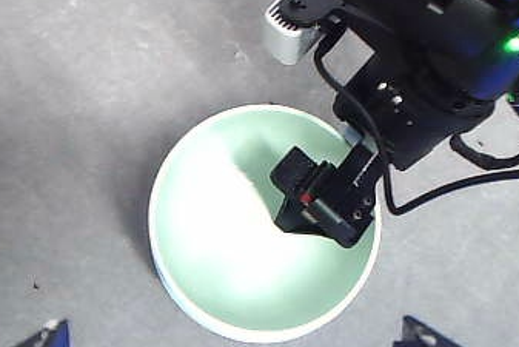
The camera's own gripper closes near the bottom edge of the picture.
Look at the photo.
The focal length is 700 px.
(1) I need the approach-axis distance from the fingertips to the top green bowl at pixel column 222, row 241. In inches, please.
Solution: Approximately 12.7 in
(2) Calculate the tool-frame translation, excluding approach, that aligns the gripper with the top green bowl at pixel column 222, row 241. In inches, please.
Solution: Left 0.3 in, then down 4.8 in
